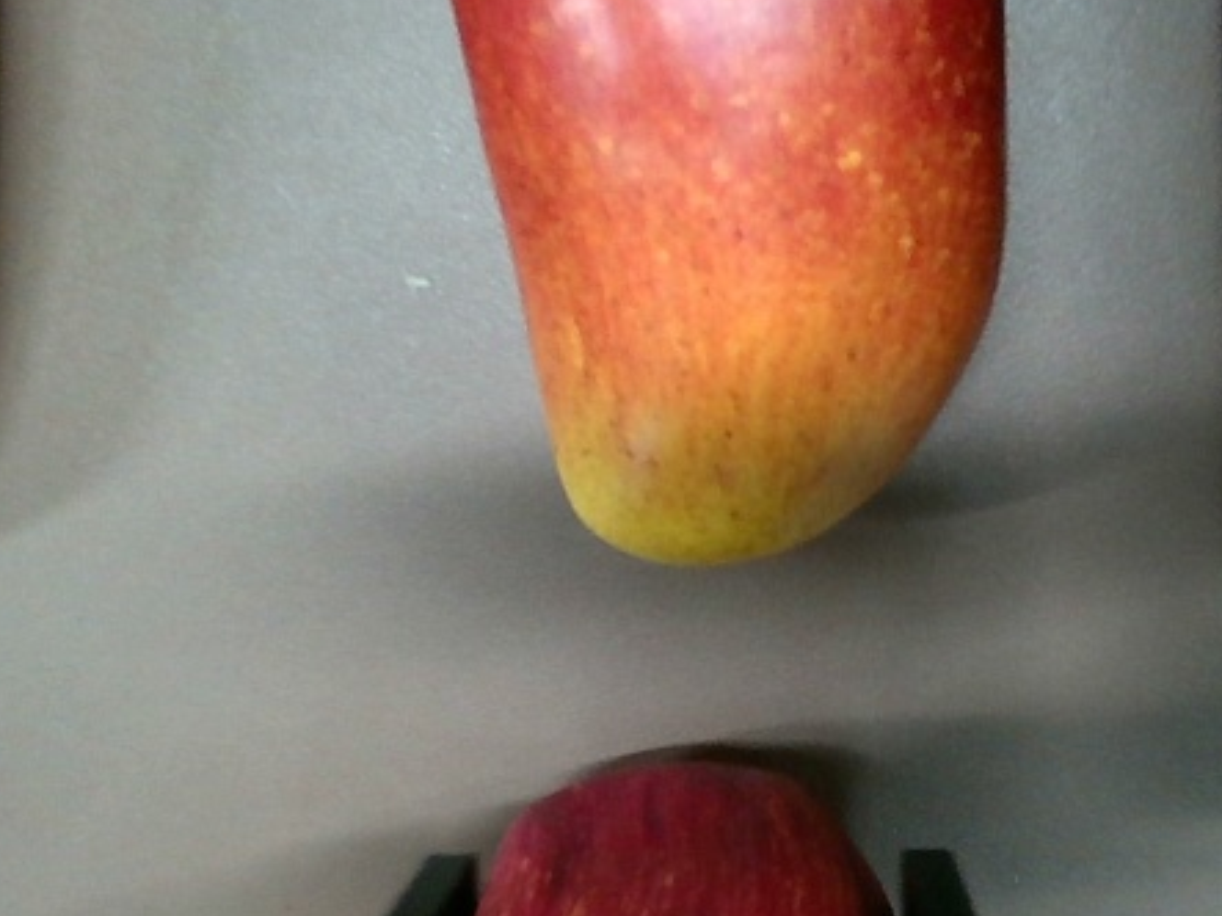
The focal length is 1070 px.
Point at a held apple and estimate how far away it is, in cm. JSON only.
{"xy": [737, 186], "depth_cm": 10.7}
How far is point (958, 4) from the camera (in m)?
0.11
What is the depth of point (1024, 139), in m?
0.16
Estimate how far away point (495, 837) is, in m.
0.18
